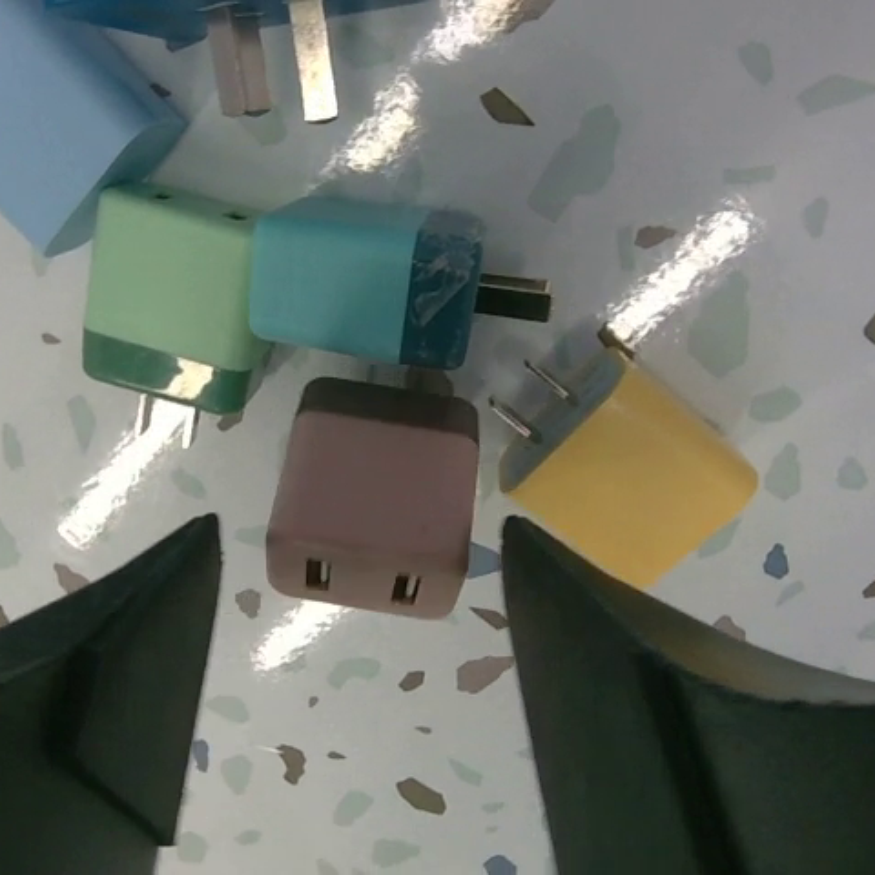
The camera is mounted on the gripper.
Leave the leftmost of the two items and take the other. Which one gets taken, the pink adapter block at pixel [370, 527] or the yellow plug at pixel [629, 478]? Answer: the yellow plug
If I crop a thin strip at a time from the left side, which of the pink adapter block at pixel [370, 527] or the yellow plug at pixel [629, 478] stays in the picture longer? Answer: the yellow plug
